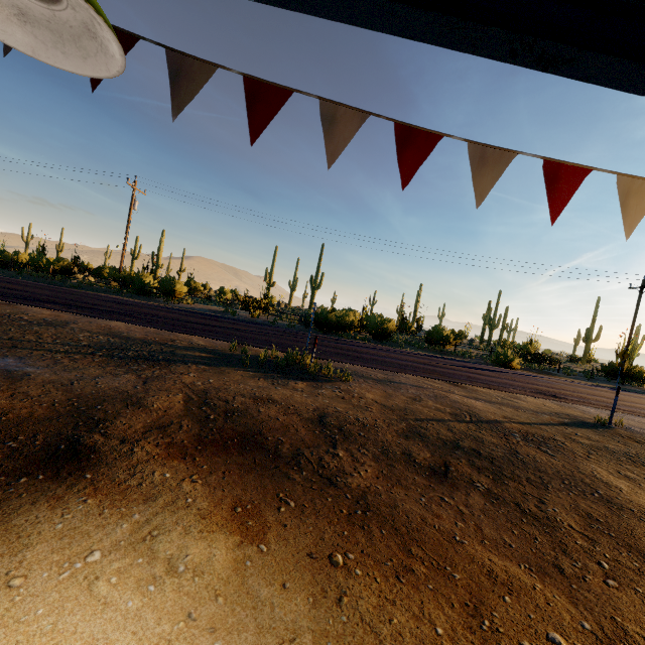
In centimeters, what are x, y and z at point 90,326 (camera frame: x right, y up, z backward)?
(-651, -10, -904)

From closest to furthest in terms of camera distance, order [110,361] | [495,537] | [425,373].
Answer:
1. [495,537]
2. [110,361]
3. [425,373]

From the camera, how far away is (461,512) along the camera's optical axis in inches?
142

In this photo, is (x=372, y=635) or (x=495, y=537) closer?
(x=372, y=635)

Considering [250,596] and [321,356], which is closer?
[250,596]

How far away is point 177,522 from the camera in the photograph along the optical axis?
259cm

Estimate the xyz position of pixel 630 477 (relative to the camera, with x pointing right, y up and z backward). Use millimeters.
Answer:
(5225, -2625, -5473)

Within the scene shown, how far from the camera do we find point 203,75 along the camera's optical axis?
2039 mm

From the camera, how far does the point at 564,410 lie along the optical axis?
975 cm

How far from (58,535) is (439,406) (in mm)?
7013

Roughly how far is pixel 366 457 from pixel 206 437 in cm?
213

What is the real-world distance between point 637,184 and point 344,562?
11.2 feet

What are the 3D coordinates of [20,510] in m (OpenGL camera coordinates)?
(-2.28, -1.42, -2.44)

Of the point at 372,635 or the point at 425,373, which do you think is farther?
the point at 425,373

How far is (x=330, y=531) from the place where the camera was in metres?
2.88

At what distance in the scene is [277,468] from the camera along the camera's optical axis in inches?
145

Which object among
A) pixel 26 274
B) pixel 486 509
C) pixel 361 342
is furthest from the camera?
pixel 26 274

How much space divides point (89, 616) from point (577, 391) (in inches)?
711

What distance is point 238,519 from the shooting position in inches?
109

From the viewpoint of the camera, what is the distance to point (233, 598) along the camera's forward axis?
6.93 ft

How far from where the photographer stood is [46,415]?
3895 mm

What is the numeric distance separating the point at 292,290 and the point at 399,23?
6484cm

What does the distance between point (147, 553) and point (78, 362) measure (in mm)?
4940
